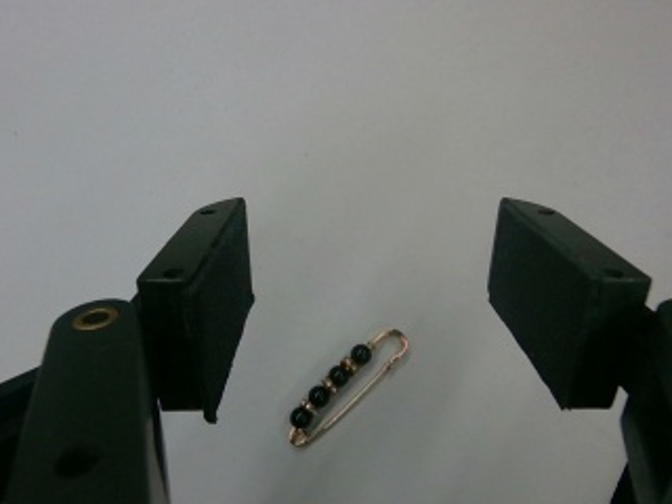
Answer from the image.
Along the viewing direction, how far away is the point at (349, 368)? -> 16.4 centimeters.
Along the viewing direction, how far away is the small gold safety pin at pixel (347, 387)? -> 16.6 centimeters.
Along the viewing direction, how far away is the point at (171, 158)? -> 21.0 centimeters.
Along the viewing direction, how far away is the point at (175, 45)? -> 24.1 centimeters.
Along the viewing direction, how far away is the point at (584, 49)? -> 23.3 centimeters.
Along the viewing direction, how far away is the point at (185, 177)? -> 20.6 centimeters.
